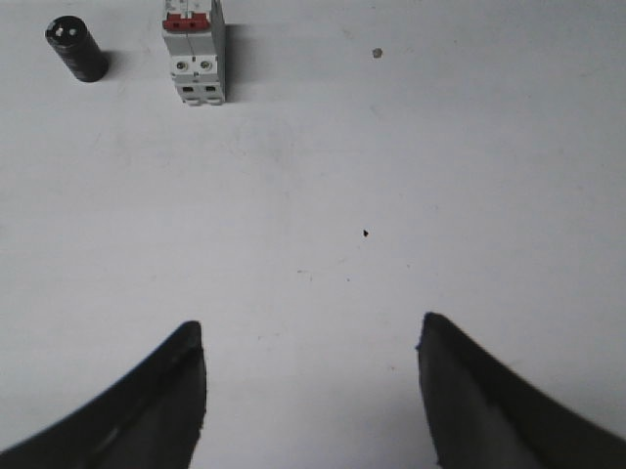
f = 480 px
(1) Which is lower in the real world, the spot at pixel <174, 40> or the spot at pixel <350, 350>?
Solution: The spot at pixel <350, 350>
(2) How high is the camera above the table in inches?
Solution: 13.9 inches
